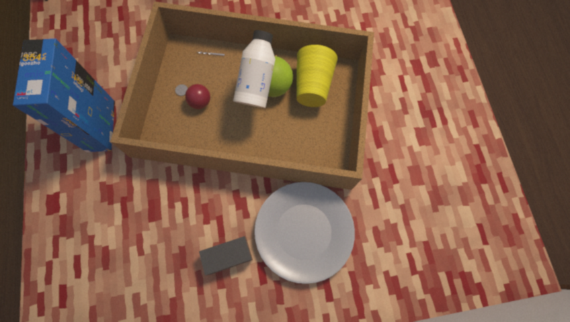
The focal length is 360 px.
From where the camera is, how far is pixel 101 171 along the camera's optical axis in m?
0.596

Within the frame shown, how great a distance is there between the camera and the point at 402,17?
0.705 meters

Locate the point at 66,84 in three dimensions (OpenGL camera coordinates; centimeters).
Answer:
(-29.5, 10.3, -48.2)

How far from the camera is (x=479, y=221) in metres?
0.589

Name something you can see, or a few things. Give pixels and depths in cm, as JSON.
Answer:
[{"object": "bottle", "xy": [255, 71], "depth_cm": 53.3}, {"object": "cup", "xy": [314, 74], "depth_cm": 58.5}, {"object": "box", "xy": [64, 95], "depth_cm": 47.4}, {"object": "plate", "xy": [304, 233], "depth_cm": 57.1}]

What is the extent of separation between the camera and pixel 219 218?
578 millimetres

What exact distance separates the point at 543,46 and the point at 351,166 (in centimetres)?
172.3

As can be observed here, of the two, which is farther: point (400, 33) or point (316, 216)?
point (400, 33)

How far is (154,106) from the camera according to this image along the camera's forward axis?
2.069ft

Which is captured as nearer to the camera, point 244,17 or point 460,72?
point 244,17

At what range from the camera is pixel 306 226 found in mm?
574

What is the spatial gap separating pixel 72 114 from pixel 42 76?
0.063 metres

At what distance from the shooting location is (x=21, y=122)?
154.5 centimetres

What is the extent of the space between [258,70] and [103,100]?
268 mm

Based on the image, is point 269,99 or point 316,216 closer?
point 316,216

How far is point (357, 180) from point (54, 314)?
1.623ft

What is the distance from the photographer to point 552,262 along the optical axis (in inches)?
56.21

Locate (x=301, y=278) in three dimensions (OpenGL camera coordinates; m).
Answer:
(0.025, -0.178, -0.538)
